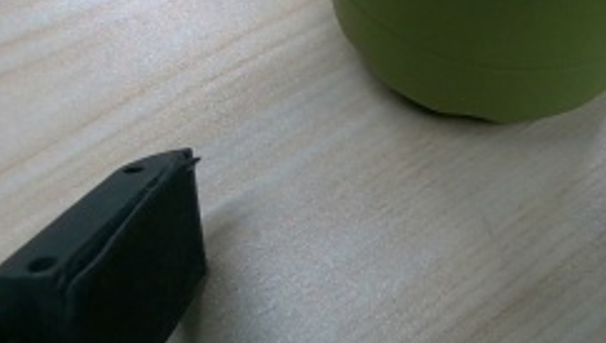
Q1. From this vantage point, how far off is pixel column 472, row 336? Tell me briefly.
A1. Pixel column 472, row 336 is at a depth of 9.5cm.

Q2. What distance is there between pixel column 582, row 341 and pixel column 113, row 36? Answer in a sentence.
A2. From pixel column 582, row 341 to pixel column 113, row 36 it is 12.0cm.

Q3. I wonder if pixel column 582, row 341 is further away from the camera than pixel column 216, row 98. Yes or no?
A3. no

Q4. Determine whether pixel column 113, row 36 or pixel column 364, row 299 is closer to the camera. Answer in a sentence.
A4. Of pixel column 113, row 36 and pixel column 364, row 299, nearest the camera position is pixel column 364, row 299.

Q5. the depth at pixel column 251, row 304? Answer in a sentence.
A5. By my estimate, pixel column 251, row 304 is 10.3cm from the camera.

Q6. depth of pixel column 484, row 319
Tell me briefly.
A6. The depth of pixel column 484, row 319 is 9.6cm.

